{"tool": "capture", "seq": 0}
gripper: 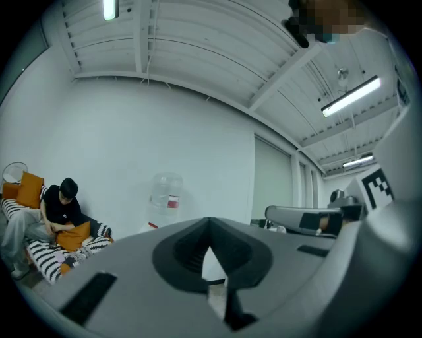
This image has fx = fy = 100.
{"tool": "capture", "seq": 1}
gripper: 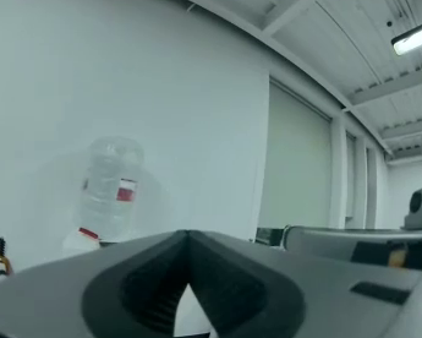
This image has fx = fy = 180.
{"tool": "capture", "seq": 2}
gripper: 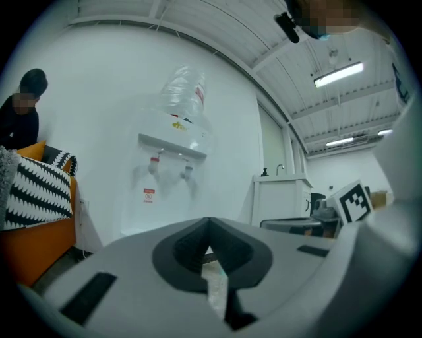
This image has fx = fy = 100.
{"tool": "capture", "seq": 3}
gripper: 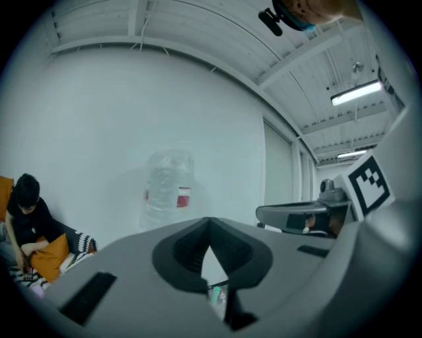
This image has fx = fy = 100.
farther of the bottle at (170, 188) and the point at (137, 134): the point at (137, 134)
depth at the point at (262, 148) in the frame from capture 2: 1.22 m
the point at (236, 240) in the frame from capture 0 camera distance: 0.07 m
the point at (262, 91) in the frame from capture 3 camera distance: 1.22 m
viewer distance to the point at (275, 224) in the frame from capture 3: 0.11 m
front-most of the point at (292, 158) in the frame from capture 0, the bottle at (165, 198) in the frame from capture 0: the bottle at (165, 198) in the frame from capture 0
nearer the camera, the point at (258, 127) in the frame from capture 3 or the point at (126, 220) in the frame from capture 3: the point at (126, 220) in the frame from capture 3
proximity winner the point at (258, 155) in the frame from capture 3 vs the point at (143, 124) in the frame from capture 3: the point at (143, 124) in the frame from capture 3
